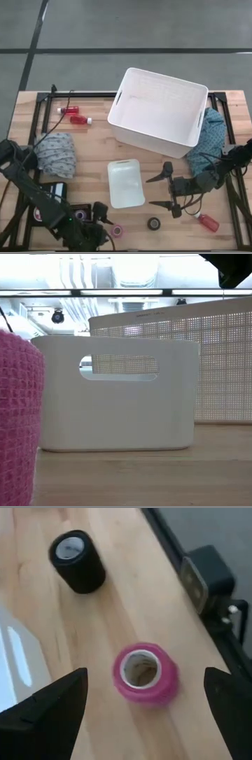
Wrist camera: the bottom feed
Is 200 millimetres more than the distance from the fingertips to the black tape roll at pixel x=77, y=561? Yes
